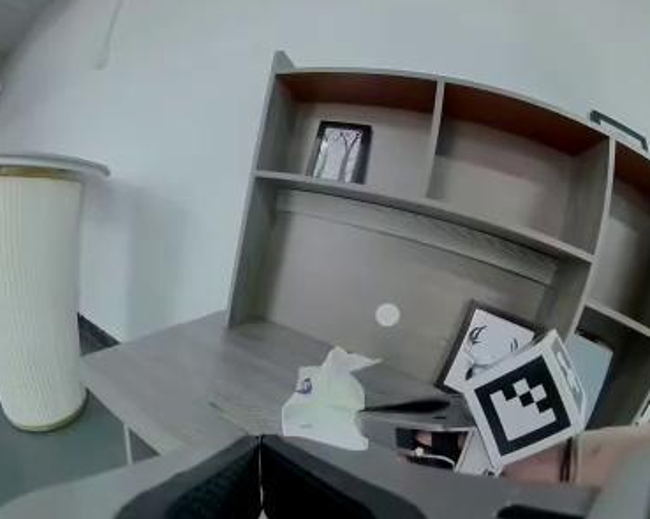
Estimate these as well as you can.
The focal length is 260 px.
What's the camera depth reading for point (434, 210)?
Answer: Approx. 17.9 inches.
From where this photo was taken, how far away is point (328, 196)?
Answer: Approx. 23.4 inches.
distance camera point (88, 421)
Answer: Approx. 20.4 inches.
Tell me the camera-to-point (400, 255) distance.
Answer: Approx. 22.5 inches.
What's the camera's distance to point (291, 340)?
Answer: Approx. 22.6 inches.
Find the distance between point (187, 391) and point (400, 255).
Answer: Approx. 18.7 inches.
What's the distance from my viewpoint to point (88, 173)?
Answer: Approx. 18.5 inches.
